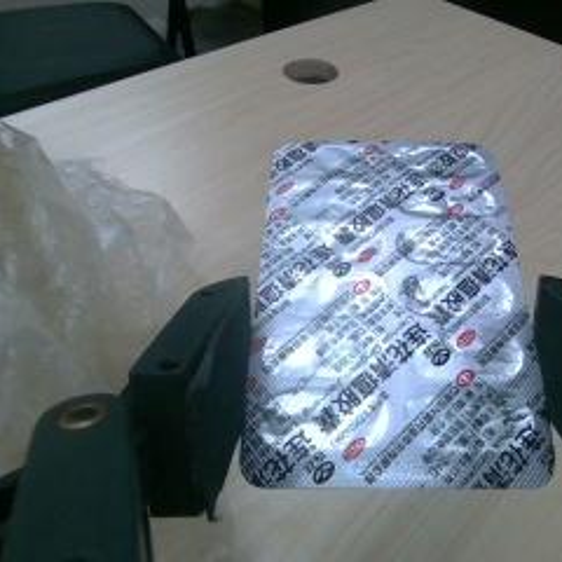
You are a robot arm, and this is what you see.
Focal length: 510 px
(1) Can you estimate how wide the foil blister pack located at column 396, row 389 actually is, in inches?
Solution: roughly 2.1 in
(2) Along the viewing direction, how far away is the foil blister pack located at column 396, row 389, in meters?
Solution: roughly 0.091 m
